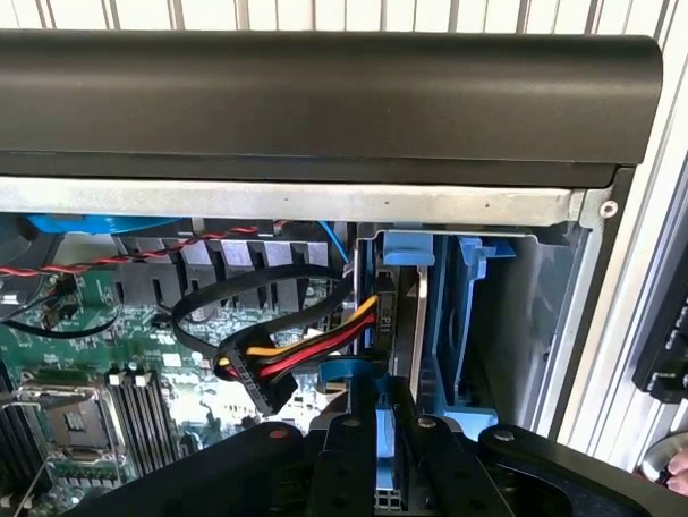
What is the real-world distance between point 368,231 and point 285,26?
178mm

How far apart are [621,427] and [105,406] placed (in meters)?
0.434

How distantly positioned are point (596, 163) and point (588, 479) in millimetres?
77

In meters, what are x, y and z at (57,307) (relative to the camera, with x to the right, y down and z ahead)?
(-0.210, 0.036, 0.323)

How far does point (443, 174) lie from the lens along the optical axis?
0.397 ft

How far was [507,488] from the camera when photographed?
3.90 inches

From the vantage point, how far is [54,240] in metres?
0.184

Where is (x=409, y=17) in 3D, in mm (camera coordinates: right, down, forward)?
(38, -139, 258)

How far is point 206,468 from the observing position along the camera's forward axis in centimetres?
8.7

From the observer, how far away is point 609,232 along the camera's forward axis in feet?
0.411

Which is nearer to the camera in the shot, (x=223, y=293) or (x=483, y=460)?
(x=483, y=460)

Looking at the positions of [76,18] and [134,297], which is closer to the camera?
[134,297]

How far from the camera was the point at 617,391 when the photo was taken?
35.8 centimetres

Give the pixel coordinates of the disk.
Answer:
(405,330)

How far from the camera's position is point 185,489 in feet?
0.266

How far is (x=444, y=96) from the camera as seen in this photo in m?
0.113

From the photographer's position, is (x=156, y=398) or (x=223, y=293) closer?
(x=223, y=293)

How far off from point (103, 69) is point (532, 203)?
120 millimetres
